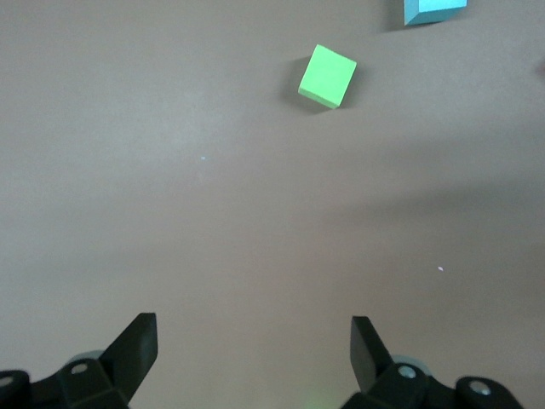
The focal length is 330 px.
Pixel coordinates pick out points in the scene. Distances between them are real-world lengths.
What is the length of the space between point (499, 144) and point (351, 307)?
1.162 ft

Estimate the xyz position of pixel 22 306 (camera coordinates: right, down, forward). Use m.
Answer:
(-0.477, 0.185, 0.618)

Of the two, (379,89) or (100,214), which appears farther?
(100,214)

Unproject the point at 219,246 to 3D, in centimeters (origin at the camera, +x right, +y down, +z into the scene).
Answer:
(-9.6, 6.6, 57.0)

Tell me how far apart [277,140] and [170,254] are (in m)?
0.27

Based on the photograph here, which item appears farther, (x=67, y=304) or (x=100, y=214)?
(x=67, y=304)

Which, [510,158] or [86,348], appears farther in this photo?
[86,348]

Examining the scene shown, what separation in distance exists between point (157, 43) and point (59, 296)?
0.49m

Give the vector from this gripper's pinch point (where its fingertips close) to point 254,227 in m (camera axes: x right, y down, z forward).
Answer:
(-0.025, -0.030, 0.394)

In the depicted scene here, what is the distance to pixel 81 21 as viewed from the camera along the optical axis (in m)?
0.50

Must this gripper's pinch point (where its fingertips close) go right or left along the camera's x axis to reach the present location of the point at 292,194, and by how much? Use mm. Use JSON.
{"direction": "right", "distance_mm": 39}

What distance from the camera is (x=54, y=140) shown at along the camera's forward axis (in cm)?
54.4

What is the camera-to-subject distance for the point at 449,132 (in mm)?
507

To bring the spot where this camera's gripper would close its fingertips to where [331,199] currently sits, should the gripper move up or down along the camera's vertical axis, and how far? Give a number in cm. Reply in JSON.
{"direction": "up", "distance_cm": 7.6}

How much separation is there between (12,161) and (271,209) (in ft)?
1.47

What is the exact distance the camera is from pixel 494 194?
523mm

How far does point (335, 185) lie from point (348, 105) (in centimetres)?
12.5

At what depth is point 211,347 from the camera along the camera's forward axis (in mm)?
615

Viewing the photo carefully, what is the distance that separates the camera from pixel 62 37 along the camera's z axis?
1.667 feet

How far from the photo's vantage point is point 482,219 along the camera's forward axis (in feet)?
1.75

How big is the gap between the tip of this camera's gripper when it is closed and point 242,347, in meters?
0.49

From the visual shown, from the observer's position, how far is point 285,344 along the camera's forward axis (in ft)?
1.99

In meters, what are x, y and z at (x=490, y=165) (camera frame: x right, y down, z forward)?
(0.339, -0.067, 0.514)

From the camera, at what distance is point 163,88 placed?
51.7cm

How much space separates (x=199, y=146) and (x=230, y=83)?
0.360ft
